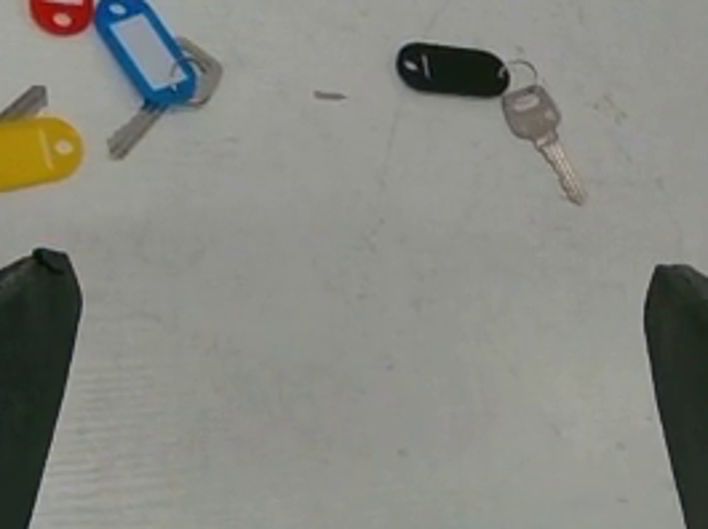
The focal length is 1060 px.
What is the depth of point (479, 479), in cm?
36.2
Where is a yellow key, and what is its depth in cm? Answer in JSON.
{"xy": [25, 150], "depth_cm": 34.1}
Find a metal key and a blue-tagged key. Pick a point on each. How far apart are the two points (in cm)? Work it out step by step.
Metal key: at (530, 108), depth ≈ 42.8 cm
Blue-tagged key: at (148, 54), depth ≈ 36.9 cm
Offset across the image ≈ 14.3 cm
Depth offset = 42.8 - 36.9 = 5.9 cm
Straight-line distance = √(offset across the image² + depth offset²) = √(14.3² + 5.9²) = 15.5 cm
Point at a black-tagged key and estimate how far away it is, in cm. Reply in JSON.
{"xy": [444, 70], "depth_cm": 41.4}
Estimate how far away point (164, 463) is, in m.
0.33
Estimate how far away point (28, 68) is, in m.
0.35
